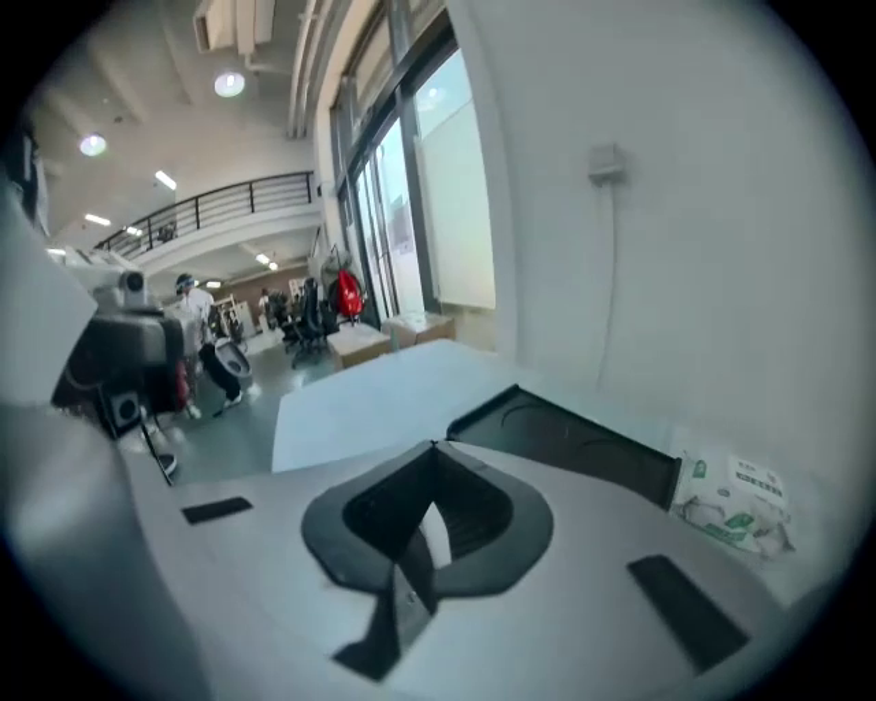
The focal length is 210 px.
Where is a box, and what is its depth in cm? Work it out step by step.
Location: (357, 344)
Opposite edges: (331, 350), (384, 334)
Size in the image = √((384 − 331)² + (350 − 334)²) = 55 px
Physical size ≈ 29.5 cm
Depth = focal length × physical size / size in the image = 210 × 29.5 / 55 = 112.6 cm
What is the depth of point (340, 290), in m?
2.612
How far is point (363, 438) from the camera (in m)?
0.368
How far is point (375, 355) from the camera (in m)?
1.032
